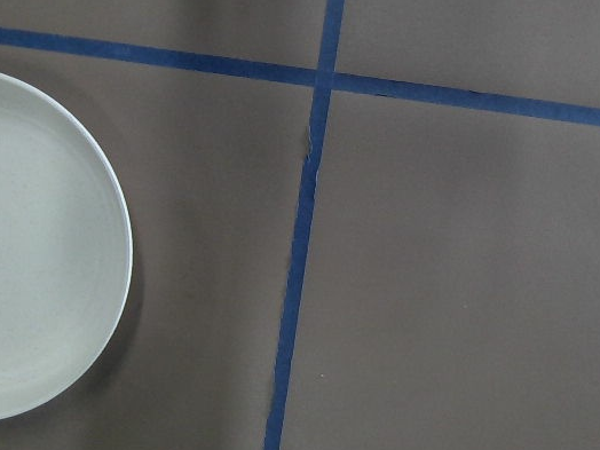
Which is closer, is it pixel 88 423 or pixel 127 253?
pixel 127 253

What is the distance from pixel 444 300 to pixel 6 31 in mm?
309

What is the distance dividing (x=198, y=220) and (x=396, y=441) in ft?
0.597

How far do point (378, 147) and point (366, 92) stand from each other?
33 mm

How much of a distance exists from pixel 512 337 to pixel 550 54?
0.168 meters

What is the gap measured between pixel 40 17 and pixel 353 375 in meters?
0.285

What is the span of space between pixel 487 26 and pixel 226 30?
5.97 inches

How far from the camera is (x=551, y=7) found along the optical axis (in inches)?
12.09

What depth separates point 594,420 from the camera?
316 mm

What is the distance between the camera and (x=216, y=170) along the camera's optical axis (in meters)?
0.319

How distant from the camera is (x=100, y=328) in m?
0.312

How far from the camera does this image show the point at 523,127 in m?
0.310

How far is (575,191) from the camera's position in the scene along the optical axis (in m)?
0.311

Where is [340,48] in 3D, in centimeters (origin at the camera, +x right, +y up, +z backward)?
(2.4, 10.3, -31.3)

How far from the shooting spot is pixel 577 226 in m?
0.312

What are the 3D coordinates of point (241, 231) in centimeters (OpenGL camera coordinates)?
(-3.6, -0.4, -32.0)

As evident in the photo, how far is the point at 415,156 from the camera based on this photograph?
314 millimetres

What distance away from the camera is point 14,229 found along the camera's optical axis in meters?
0.323

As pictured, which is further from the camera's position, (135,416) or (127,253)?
(135,416)

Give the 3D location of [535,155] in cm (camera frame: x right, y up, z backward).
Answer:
(13.8, 4.1, -31.1)
